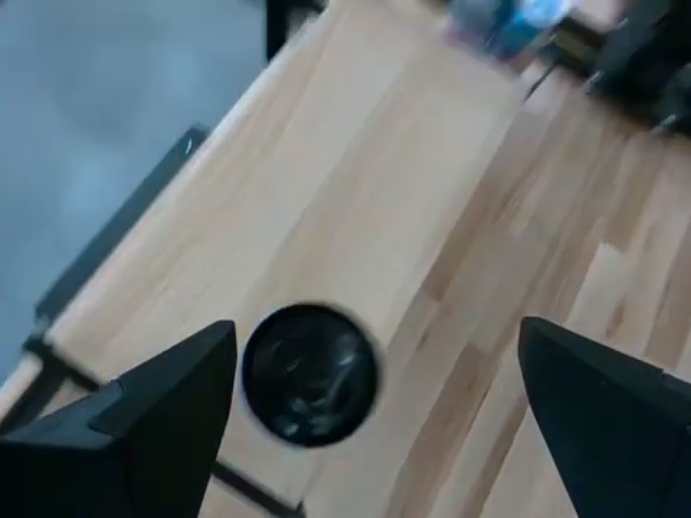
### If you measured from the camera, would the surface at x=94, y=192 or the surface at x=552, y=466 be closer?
The surface at x=552, y=466.

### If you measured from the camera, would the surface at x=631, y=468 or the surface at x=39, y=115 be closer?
The surface at x=631, y=468.

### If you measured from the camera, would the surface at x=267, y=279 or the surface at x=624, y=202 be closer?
The surface at x=267, y=279.

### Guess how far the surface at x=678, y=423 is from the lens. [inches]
Approx. 2.4 inches.

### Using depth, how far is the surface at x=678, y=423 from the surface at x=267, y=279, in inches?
Approx. 11.6 inches.

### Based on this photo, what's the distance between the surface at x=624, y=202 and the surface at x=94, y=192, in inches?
Approx. 52.9 inches.

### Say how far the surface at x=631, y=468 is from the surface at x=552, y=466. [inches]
Approx. 18.6 inches.

